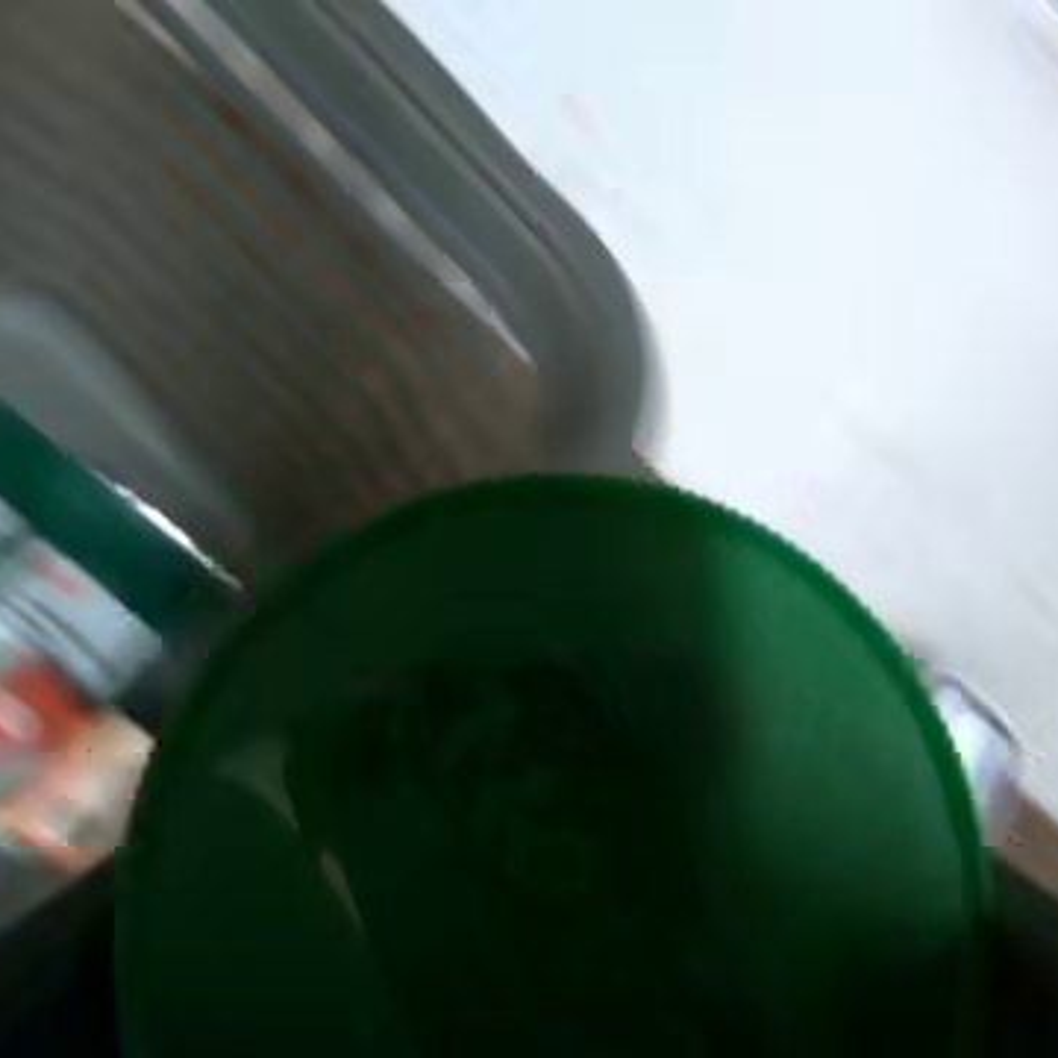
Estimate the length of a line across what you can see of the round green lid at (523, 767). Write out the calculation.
Physical size ≈ 6.2 cm
Edge pixels: (151, 767), (962, 767)
Size in the image = 962 - 151 = 811 px
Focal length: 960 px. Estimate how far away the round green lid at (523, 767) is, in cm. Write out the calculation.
Distance = focal length · physical size / size in the image = 960 · 6.2 / 811 = 7.3 cm
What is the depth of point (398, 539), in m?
0.075
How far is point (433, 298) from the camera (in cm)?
35.0
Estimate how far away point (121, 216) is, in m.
0.402
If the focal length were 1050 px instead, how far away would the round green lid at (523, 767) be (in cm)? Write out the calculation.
Distance = focal length · physical size / size in the image = 1050 · 6.2 / 811 = 8.0 cm
